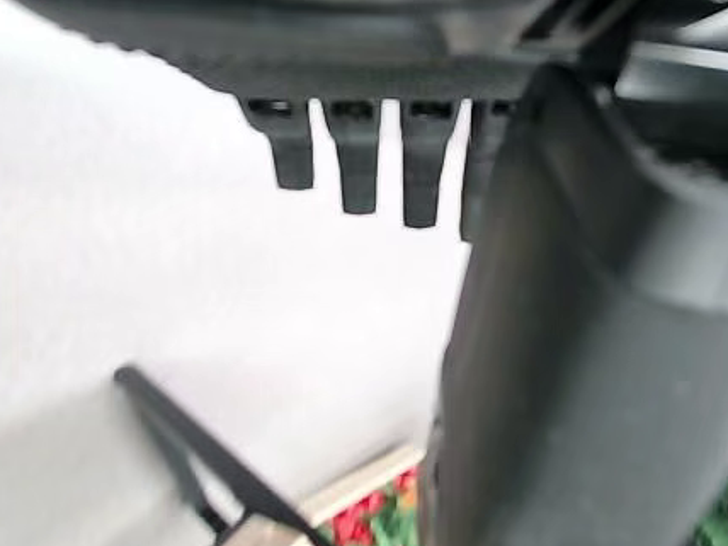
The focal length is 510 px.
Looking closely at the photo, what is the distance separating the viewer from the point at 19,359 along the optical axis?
58.7 cm

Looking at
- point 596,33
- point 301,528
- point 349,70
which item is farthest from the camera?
point 301,528

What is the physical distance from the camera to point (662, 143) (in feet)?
0.18

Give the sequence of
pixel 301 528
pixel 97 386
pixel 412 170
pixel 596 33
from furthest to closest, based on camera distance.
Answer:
pixel 97 386
pixel 301 528
pixel 412 170
pixel 596 33

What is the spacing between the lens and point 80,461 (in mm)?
668

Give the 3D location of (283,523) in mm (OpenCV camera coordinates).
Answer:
(-77, 240, 503)

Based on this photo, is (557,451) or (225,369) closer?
(557,451)

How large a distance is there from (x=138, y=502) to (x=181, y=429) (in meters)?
0.22

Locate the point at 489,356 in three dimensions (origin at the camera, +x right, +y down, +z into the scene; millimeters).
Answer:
(16, 11, 66)

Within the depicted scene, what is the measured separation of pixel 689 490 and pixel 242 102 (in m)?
0.10

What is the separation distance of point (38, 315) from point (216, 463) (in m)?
0.26

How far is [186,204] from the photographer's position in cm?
69.2

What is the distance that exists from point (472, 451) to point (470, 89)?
2.12 inches

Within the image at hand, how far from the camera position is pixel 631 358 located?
5.3cm

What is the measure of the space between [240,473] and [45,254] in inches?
12.66

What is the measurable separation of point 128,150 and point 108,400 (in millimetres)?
319

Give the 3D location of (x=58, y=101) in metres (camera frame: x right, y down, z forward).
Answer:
(-0.319, -0.181, 0.548)

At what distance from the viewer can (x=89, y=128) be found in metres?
0.58

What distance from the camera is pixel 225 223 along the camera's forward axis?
74.7cm

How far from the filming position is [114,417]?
27.16 inches

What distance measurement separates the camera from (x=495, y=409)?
6.6cm

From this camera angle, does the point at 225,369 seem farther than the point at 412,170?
Yes

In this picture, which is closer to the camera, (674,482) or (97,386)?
(674,482)
